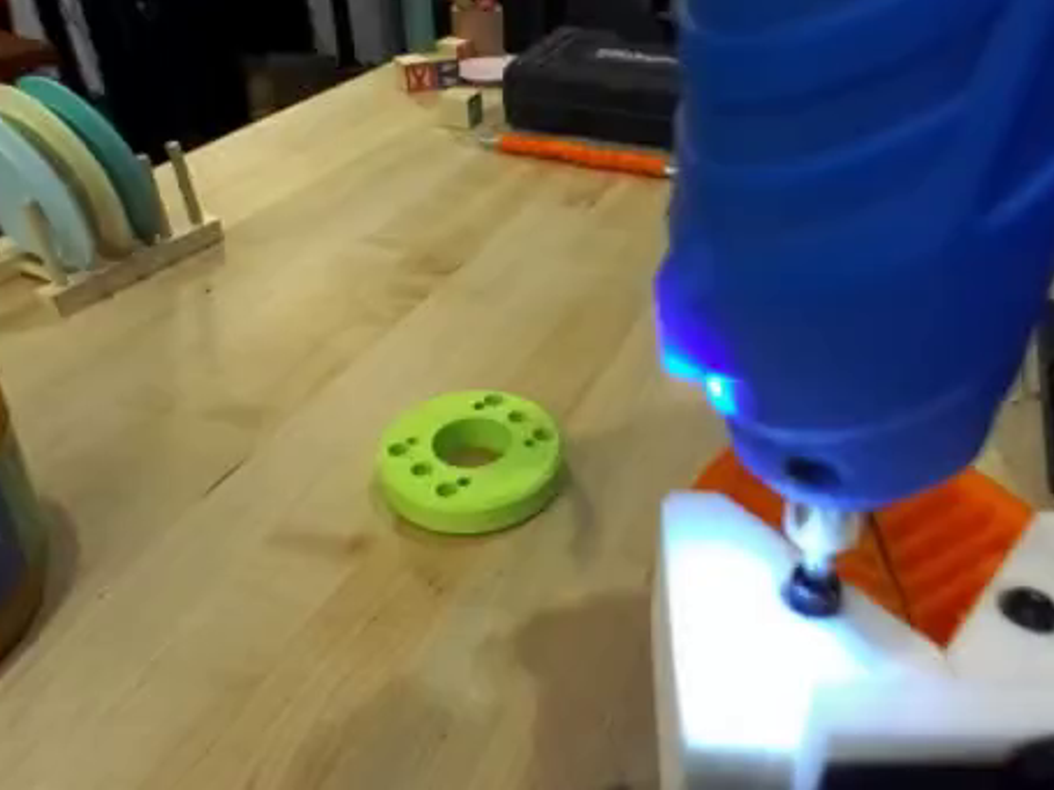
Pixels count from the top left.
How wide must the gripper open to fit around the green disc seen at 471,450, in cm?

8.5 cm

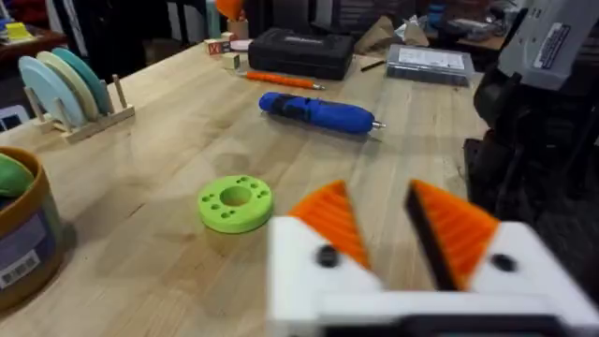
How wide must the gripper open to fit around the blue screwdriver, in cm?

4.0 cm

